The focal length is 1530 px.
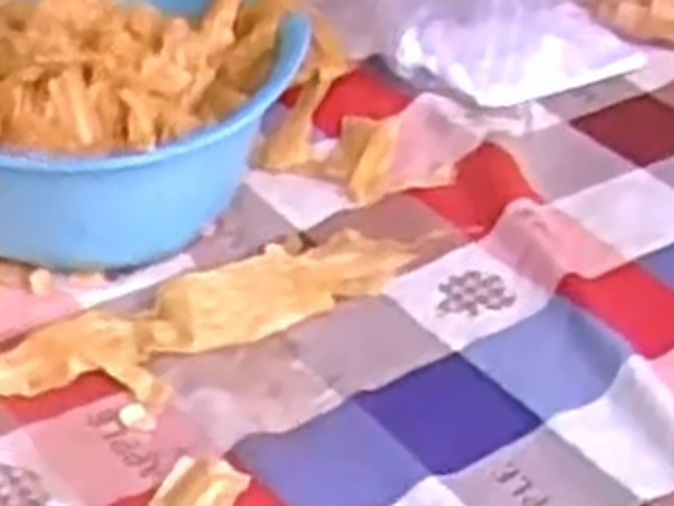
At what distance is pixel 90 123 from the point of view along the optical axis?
33.52 inches

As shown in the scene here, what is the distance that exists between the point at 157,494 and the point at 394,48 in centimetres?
40.5

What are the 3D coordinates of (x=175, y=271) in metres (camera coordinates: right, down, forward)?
(-0.092, 0.011, 0.872)

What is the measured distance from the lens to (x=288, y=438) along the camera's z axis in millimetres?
766

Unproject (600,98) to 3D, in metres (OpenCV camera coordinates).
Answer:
(0.177, -0.103, 1.055)

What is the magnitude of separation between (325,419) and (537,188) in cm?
24.0

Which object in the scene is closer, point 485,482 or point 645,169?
point 485,482

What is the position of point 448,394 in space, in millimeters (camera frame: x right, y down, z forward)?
(58, 73, 796)

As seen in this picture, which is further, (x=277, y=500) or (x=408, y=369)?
(x=408, y=369)

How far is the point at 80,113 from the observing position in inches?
33.62

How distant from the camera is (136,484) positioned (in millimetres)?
740

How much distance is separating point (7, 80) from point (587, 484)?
39.4cm

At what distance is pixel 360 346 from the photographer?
0.826m

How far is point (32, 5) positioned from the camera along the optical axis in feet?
3.095

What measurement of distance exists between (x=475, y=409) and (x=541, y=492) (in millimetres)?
66

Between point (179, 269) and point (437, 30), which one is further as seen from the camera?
point (437, 30)

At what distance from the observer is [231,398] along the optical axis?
78.8 cm

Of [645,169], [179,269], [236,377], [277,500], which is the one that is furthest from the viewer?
[645,169]

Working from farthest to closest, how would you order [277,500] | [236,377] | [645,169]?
[645,169]
[236,377]
[277,500]

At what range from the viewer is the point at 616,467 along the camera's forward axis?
29.51 inches

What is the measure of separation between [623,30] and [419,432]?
1.417 feet

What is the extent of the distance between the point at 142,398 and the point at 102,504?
76 millimetres

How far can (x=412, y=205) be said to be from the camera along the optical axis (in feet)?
3.058
